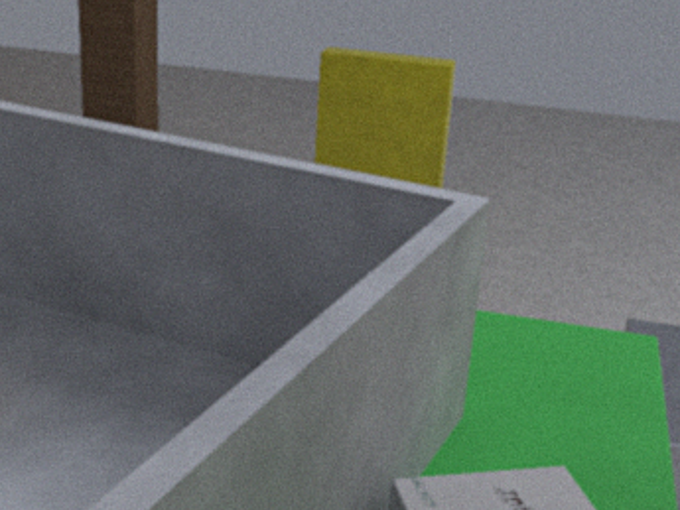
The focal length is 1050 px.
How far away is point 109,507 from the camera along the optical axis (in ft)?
0.848

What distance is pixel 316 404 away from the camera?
348 millimetres

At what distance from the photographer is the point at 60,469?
0.472 metres

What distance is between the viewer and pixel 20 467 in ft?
1.548

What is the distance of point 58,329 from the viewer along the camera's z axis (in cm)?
60.0

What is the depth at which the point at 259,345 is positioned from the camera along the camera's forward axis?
570mm

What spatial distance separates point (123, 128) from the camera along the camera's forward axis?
22.45 inches
